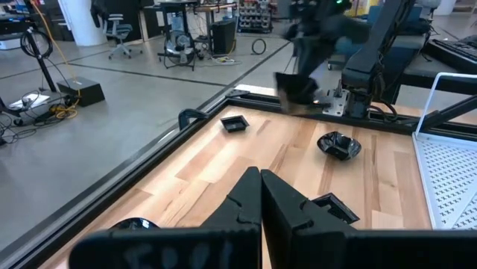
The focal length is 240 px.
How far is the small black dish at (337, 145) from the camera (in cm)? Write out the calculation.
Physical span ≈ 7.9 cm
Edges: (321, 137), (357, 154)
Apparent span = √((357 - 321)² + (154 - 137)²) = 40 px
Depth = focal length × physical span / apparent span = 240 × 7.9 / 40 = 47.4 cm
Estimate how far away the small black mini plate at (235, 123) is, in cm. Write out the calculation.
Physical span ≈ 5.9 cm
Edges: (224, 125), (246, 122)
Apparent span = √((246 - 224)² + (125 - 122)²) = 22 px
Depth = focal length × physical span / apparent span = 240 × 5.9 / 22 = 64.4 cm
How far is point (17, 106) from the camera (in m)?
2.563
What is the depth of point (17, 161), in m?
2.013
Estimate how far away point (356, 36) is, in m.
0.353
